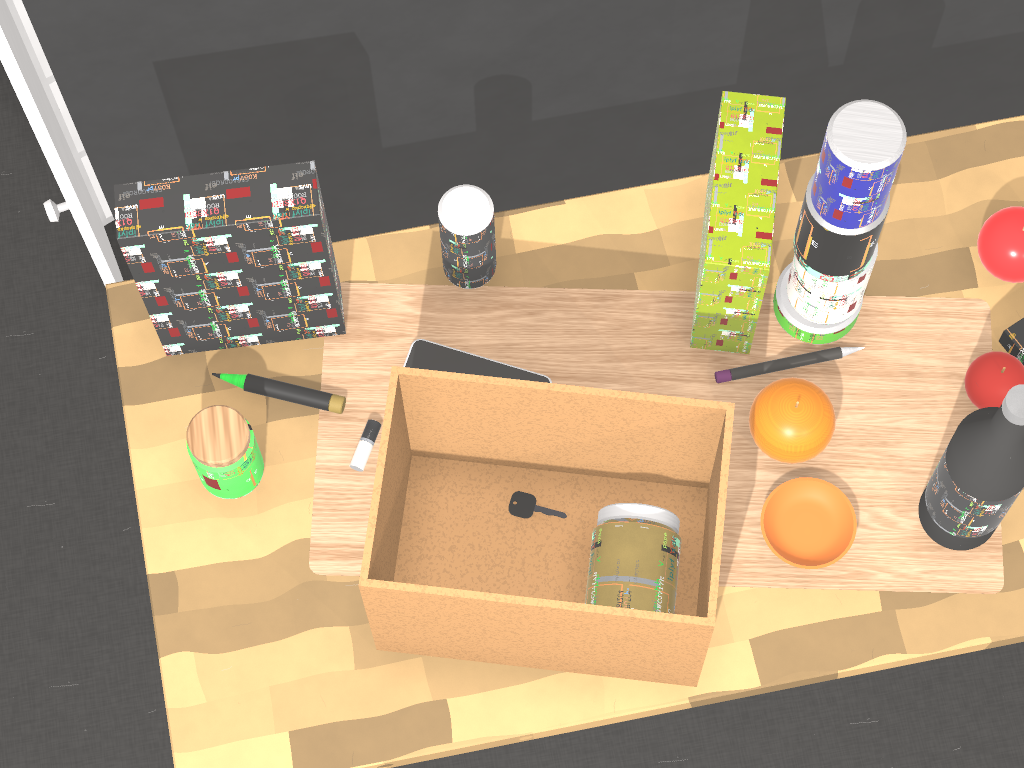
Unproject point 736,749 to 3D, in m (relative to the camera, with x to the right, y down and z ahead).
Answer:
(0.296, 0.482, 2.866)

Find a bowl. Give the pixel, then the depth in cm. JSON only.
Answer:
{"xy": [808, 523], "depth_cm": 206.8}

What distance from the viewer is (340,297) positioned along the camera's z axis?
212.2cm

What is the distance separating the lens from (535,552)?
2062 millimetres

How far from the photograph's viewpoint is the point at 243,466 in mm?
2019

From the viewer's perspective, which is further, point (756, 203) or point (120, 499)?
point (120, 499)

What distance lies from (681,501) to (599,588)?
0.151 m

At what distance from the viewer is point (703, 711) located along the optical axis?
9.463ft

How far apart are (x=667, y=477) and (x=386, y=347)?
30.8 cm

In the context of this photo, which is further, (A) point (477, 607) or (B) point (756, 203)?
(B) point (756, 203)

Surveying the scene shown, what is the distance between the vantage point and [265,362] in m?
2.139

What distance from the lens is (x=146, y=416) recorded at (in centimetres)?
212.0

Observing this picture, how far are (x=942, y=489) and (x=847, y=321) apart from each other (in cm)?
22.2

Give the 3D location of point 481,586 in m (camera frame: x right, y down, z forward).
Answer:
(-0.029, 0.191, 2.051)

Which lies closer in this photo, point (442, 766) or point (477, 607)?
point (477, 607)

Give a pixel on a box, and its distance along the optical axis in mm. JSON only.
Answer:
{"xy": [232, 257], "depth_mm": 1951}

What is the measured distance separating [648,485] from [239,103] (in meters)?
0.604

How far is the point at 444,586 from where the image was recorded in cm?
205.1

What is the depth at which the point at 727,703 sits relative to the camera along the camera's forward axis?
2.888m
